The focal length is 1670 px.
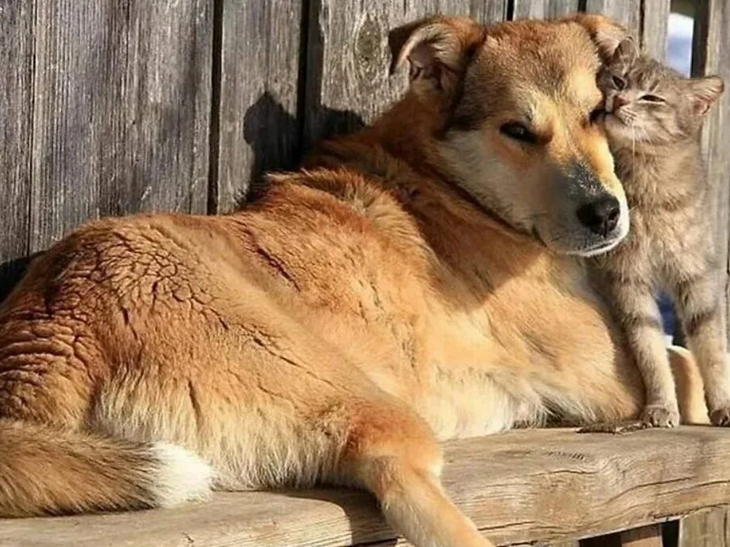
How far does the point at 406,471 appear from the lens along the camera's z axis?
3074 mm

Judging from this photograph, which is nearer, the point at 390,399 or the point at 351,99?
the point at 390,399

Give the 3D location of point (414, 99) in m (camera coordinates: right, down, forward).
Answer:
(0.12, -0.43, 4.10)

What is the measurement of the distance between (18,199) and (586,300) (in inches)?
55.2

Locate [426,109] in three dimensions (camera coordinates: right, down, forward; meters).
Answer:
(0.15, -0.40, 4.09)

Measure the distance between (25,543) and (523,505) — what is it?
3.57ft

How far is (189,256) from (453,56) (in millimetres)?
983

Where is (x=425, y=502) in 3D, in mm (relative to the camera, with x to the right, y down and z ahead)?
(110, 413, 3010)

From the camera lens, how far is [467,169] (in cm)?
401

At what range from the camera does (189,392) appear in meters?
3.17

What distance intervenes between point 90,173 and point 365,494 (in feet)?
3.30

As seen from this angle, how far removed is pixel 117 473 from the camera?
2.98m

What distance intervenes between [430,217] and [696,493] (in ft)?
2.95

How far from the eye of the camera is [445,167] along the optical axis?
4.05 m

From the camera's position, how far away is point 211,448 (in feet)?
10.4

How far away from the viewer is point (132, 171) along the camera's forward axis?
3731 millimetres

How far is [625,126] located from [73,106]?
1310 mm

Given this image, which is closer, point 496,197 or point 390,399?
point 390,399

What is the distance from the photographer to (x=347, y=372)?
335cm

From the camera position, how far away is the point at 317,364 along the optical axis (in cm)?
332

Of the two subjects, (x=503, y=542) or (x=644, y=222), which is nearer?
(x=503, y=542)
